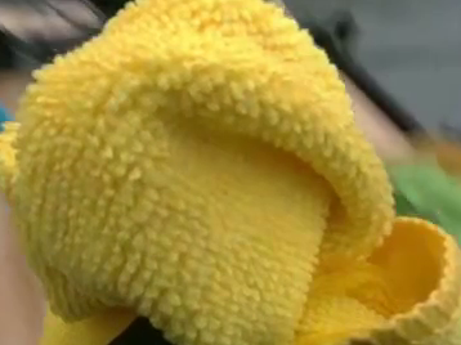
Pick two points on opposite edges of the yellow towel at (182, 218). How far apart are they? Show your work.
Actual size ≈ 7.0 cm
Edge pixels: (32, 268), (375, 154)
Size in the image = √((375 - 32)² + (268 - 154)²) = 361 px
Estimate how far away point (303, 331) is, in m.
0.068
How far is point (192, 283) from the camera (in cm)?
6.8
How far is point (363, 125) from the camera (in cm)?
60.8
